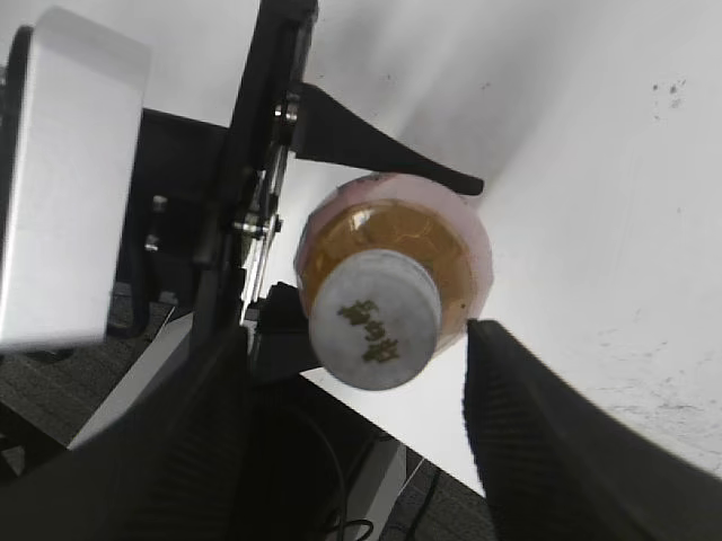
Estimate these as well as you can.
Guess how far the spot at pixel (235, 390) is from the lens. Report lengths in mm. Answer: Depth: 107 millimetres.
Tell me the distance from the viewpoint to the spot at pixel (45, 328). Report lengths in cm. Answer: I'd estimate 12.1 centimetres.
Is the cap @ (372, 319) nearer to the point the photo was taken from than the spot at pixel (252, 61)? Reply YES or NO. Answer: YES
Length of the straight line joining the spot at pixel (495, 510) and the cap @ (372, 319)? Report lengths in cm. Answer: Estimated: 4.3 centimetres.
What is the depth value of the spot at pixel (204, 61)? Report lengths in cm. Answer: Depth: 33.9 centimetres.
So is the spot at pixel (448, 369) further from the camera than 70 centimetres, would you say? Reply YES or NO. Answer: NO
